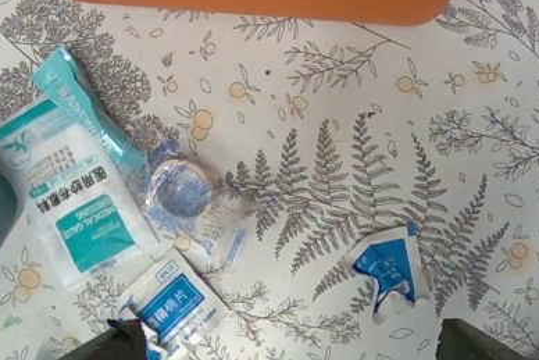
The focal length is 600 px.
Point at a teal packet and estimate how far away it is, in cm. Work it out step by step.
Location: (57, 77)
Edge pixels: (46, 60), (134, 171)
Apparent span = sqrt((134 - 46)^2 + (171 - 60)^2) = 142 px
True span ≈ 7.4 cm
Distance from the camera = focal length * true span / apparent span = 600 * 7.4 / 142 = 31.3 cm
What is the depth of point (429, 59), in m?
0.31
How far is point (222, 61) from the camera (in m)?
0.32
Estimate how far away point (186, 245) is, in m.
0.33
